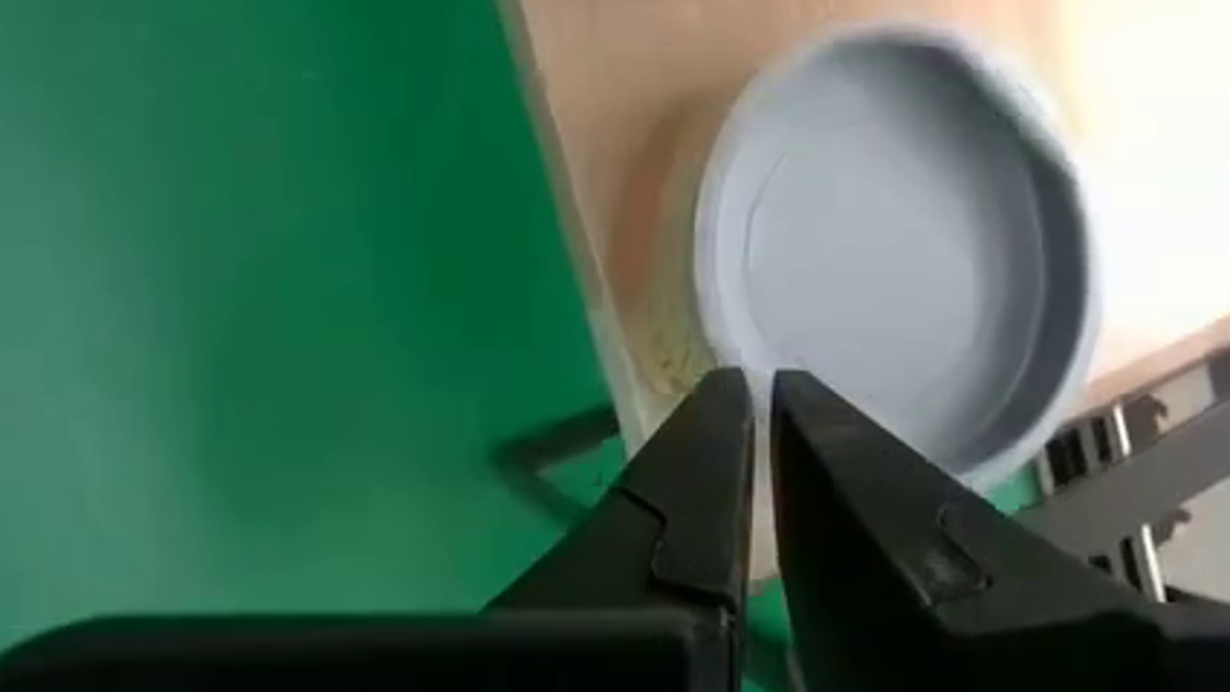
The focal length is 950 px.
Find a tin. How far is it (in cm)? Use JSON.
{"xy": [895, 238], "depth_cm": 12.0}
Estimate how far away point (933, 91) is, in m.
0.122
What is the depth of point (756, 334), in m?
0.114
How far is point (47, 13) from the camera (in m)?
0.240
